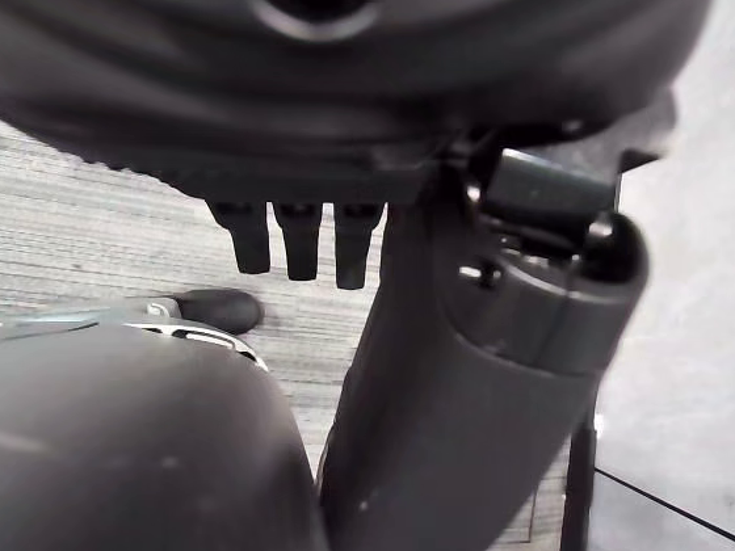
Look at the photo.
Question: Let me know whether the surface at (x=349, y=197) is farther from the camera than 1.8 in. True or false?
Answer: True

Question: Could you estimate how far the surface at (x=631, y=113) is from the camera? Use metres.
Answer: 0.053

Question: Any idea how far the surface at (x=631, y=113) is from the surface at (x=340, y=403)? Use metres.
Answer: 0.077

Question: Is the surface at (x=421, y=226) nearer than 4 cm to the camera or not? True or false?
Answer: False

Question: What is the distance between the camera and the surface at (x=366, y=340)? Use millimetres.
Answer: 81

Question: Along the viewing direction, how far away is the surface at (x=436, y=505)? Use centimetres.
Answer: 7.8

